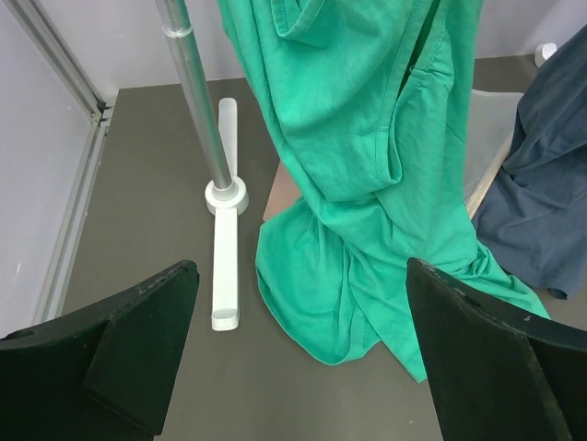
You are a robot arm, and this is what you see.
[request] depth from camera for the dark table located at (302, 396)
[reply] 38.2 cm
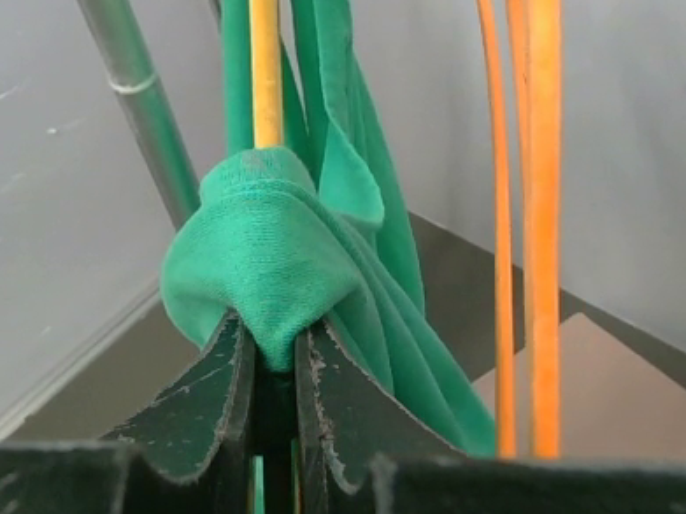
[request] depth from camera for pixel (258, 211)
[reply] 12.4 cm
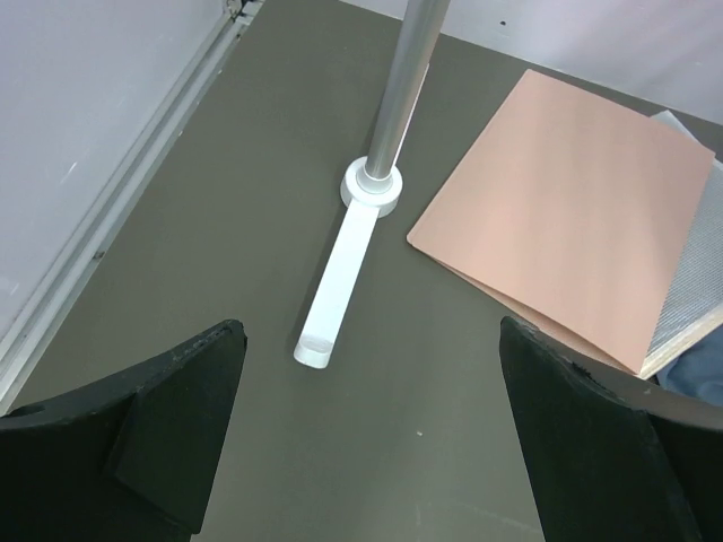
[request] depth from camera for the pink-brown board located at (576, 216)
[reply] 44.9 cm
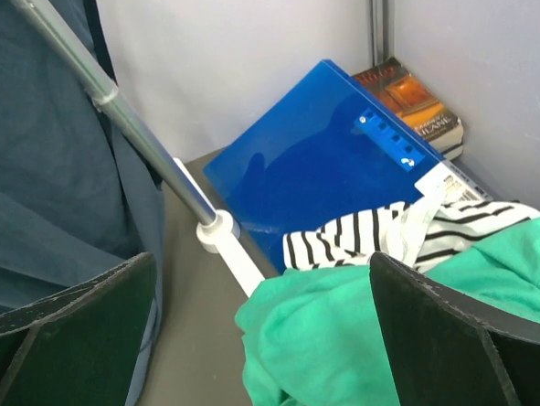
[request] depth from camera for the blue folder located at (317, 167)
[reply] 48.9 cm
